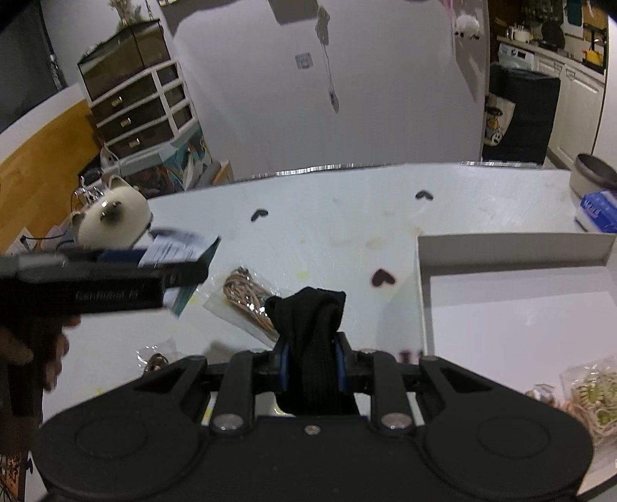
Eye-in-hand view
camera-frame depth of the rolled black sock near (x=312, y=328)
Its depth is about 122 mm.
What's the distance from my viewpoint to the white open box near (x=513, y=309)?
Roughly 259 mm.
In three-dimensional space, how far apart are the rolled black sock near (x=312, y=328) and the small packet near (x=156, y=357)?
Approximately 253 mm.
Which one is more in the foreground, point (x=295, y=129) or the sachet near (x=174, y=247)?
It looks like the sachet near (x=174, y=247) is nearer.
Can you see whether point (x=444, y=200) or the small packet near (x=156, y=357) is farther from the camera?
Point (x=444, y=200), by depth.
